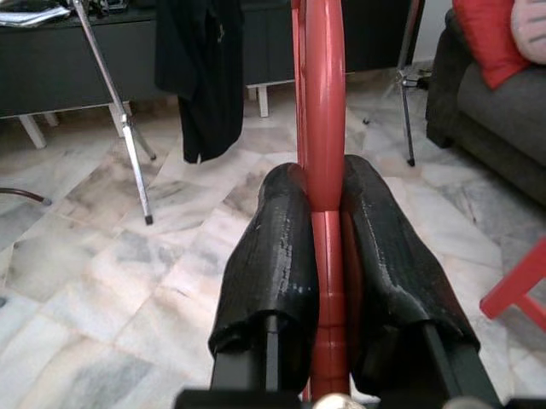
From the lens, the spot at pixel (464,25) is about 117.3 centimetres away.
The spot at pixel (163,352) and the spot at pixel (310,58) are 89.7 centimetres apart.
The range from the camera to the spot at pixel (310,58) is 7.5 centimetres.
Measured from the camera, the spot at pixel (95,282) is 100.0 centimetres away.
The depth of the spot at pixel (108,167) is 147.7 centimetres.
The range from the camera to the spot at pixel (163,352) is 83.1 centimetres.
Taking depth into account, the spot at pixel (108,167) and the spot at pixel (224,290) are 158.1 centimetres apart.
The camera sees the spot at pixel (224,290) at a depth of 6.5 centimetres.
